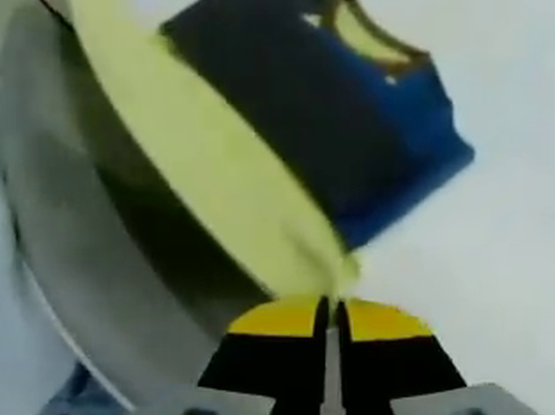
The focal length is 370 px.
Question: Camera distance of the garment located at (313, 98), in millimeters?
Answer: 349

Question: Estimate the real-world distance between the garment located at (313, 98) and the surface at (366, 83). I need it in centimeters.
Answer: 5.5

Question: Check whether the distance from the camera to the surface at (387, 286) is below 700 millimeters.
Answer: Yep.

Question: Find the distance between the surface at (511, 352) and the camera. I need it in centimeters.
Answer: 26.7

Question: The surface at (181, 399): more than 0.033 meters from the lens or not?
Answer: Yep.

